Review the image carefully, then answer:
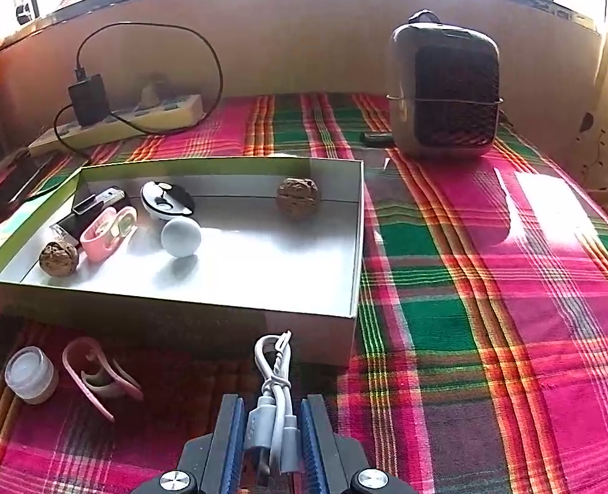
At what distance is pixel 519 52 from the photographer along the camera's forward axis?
1.616ft

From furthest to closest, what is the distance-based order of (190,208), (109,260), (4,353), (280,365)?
1. (190,208)
2. (109,260)
3. (4,353)
4. (280,365)

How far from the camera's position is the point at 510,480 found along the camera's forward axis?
0.402ft

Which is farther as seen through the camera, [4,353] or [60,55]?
[60,55]

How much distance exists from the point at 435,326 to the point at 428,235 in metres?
0.085

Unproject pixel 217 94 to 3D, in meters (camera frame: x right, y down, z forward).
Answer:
(-0.129, -0.245, 0.556)

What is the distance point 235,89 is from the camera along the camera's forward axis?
21.80 inches

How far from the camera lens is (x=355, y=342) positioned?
0.608ft

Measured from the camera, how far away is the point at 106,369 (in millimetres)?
154

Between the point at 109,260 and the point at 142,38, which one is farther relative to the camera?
the point at 142,38

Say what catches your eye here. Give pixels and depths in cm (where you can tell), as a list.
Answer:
- coiled white USB cable (273, 391)
- box (172, 311): 16.5 cm

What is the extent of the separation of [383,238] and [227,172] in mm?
125

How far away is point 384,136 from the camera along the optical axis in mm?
389

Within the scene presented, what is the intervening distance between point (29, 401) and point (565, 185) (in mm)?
496

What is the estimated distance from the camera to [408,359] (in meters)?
0.175

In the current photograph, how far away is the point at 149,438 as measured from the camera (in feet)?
0.469

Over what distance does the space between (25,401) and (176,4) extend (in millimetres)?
549

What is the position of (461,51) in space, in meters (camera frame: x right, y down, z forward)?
(0.144, -0.183, 0.294)
